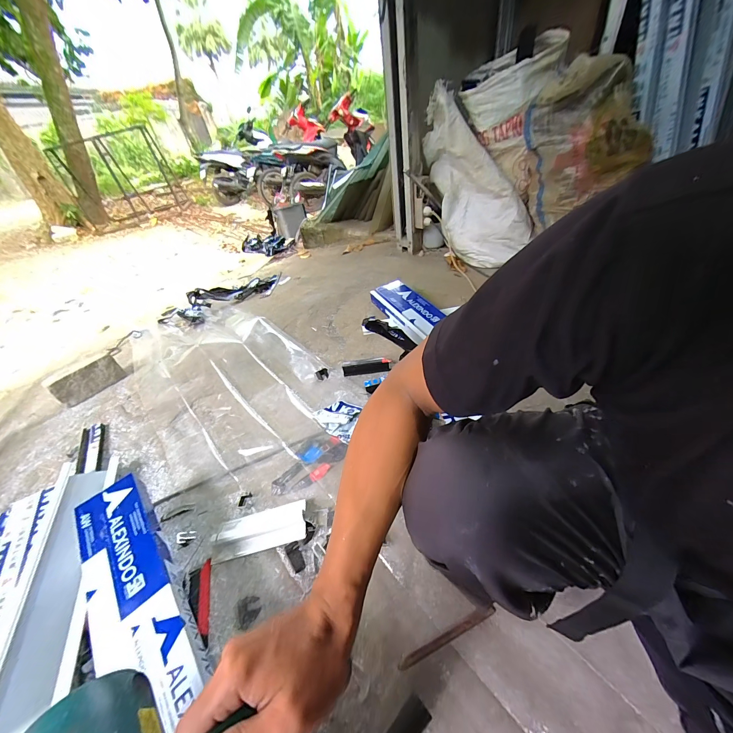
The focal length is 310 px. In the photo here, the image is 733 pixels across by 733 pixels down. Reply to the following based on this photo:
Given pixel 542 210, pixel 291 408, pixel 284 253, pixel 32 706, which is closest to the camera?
pixel 32 706

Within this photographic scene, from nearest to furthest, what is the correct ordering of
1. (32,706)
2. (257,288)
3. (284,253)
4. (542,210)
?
1. (32,706)
2. (542,210)
3. (257,288)
4. (284,253)

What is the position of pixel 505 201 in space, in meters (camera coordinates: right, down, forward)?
(0.563, -0.666, 1.259)

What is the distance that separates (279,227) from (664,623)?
9.518 ft

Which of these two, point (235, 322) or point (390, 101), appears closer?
point (390, 101)

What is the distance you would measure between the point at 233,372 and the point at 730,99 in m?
2.129

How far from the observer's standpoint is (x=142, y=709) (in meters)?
0.280

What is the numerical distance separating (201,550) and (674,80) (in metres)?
1.991

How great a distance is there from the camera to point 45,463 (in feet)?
2.653

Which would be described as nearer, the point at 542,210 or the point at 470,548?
the point at 470,548

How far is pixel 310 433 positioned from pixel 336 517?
19.24 inches

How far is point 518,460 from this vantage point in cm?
24.8

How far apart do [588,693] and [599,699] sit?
1.2 cm

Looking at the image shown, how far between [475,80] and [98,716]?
5.553ft

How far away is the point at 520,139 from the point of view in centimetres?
116.8

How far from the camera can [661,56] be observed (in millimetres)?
1059

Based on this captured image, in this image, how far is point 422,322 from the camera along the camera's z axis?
38.85 inches

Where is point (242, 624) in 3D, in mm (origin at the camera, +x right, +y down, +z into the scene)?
(-199, 414, 499)

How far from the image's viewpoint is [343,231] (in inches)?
82.40

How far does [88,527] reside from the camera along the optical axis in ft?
1.778

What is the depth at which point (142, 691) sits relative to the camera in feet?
0.966

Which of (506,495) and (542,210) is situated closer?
(506,495)

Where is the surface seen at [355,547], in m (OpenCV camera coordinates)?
(-0.009, 0.161, 0.277)
